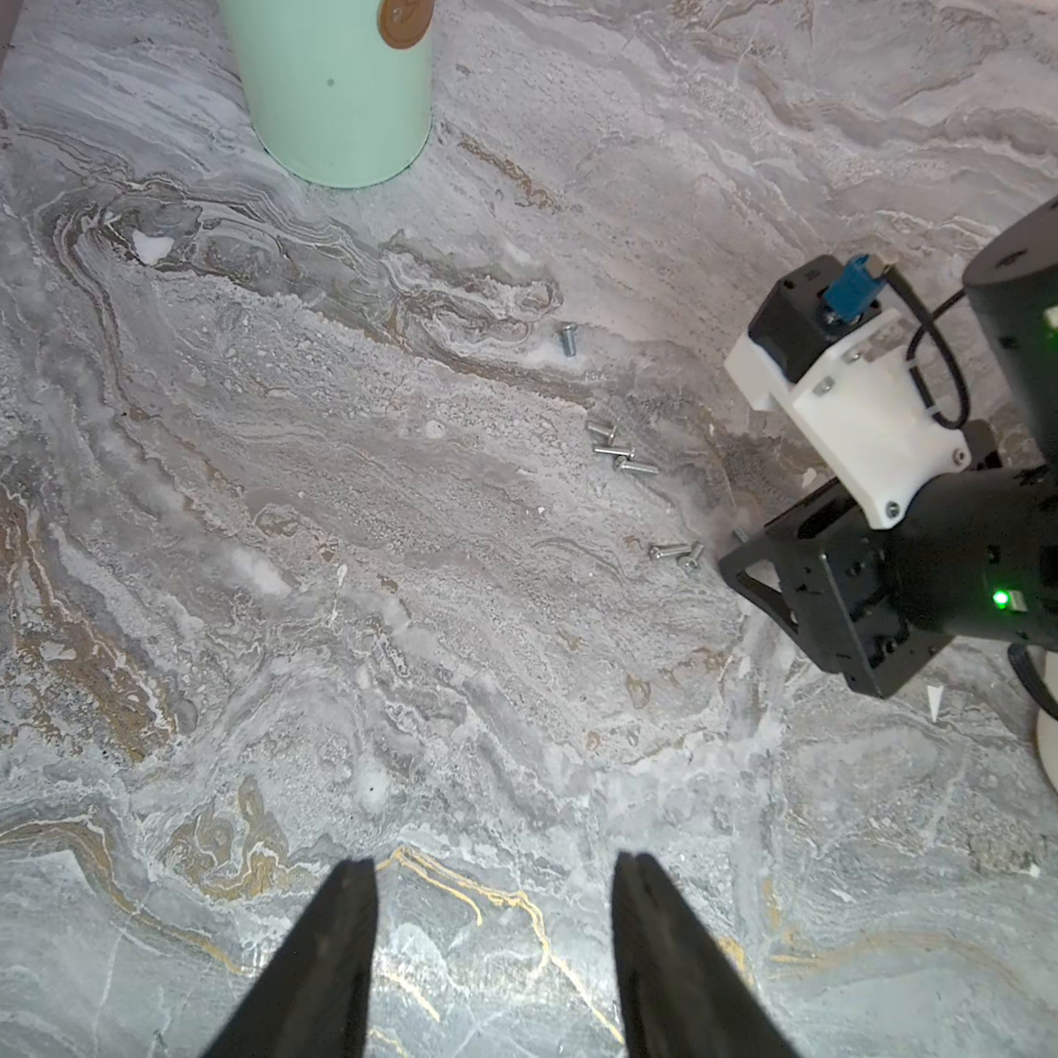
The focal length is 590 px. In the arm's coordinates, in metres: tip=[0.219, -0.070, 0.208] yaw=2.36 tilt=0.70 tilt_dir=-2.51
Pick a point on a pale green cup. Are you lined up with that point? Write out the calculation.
Pale green cup: pixel (335, 60)
Spot straight below the gripper: (442, 750)
Gap right in the image ~ -0.056 m
Gap up in the image ~ 0.291 m
Image right, in the arm's axes = (cos(yaw), sin(yaw)) = (cos(2.36), sin(2.36)) = (-0.710, 0.704)
Image up, in the arm's axes = (-sin(yaw), cos(yaw)) = (-0.704, -0.710)
Move = gap right * image right + gap up * image up = -0.056 * (-0.710, 0.704) + 0.291 * (-0.704, -0.710) = (-0.165, -0.246) m
Target = tip + move = (0.219, -0.070) + (-0.165, -0.246) = (0.054, -0.316) m
Distance to move = sqrt((-0.165)**2 + (-0.246)**2) = 0.296 m
Lined up (within 0.02 m)? 0.296 >= 0.02, so no
